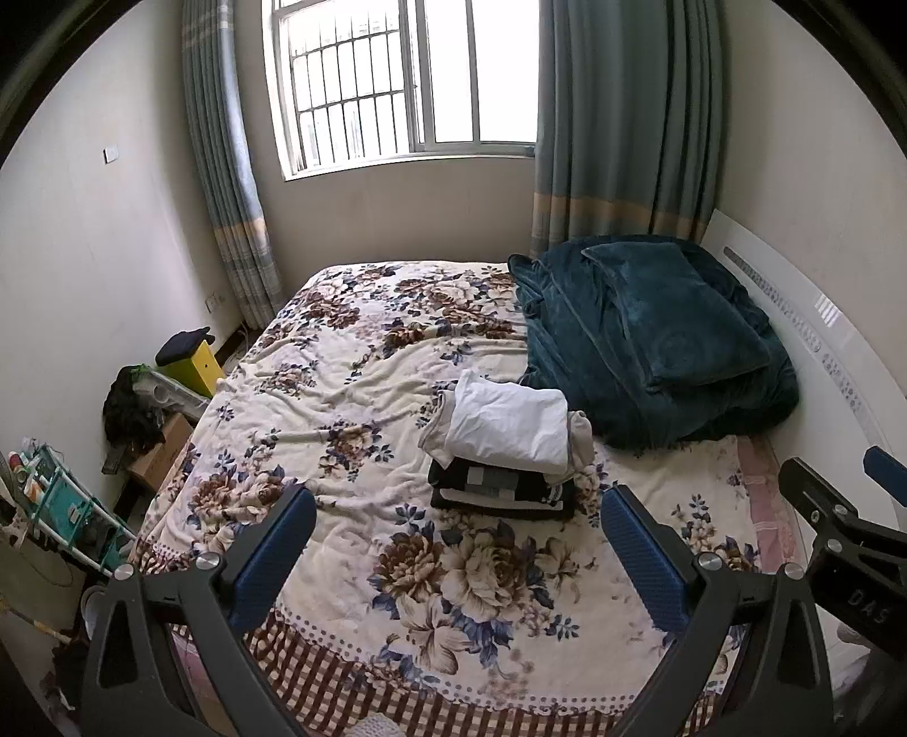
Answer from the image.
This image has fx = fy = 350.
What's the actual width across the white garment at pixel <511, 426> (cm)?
22.4
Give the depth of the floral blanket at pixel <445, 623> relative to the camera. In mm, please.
536
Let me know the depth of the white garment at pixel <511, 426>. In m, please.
0.642
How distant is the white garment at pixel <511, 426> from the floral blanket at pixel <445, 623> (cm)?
40.3
